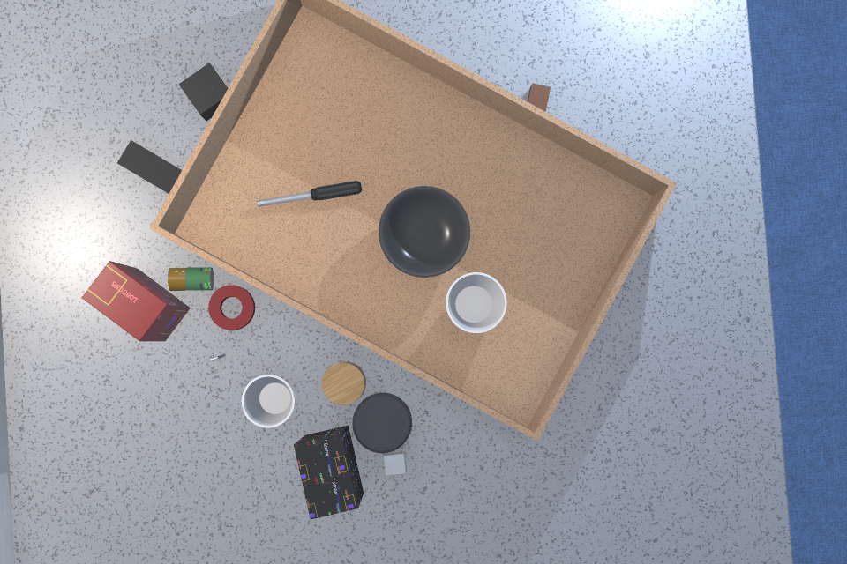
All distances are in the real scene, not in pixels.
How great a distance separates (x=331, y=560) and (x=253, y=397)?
0.859ft

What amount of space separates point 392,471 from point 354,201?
39.4cm

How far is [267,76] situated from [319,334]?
38.5 centimetres

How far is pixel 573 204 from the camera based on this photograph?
1.827 metres

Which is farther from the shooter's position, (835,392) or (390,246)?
(835,392)

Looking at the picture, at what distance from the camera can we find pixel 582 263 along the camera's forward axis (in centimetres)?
182.3

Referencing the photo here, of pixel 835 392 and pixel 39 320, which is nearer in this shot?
pixel 39 320

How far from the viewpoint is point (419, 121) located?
6.008 ft

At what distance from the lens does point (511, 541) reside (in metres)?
1.805

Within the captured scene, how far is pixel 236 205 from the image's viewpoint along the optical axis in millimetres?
1823

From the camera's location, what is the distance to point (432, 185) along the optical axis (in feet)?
5.993

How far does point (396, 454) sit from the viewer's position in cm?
178.2

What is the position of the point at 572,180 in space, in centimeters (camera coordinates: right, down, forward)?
(21.7, -14.9, 182.8)

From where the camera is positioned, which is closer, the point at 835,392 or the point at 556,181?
the point at 556,181

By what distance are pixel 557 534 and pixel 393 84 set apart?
2.282 feet

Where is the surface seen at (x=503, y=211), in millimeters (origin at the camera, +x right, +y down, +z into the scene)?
(116, -103, 1826)

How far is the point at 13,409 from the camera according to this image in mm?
1810
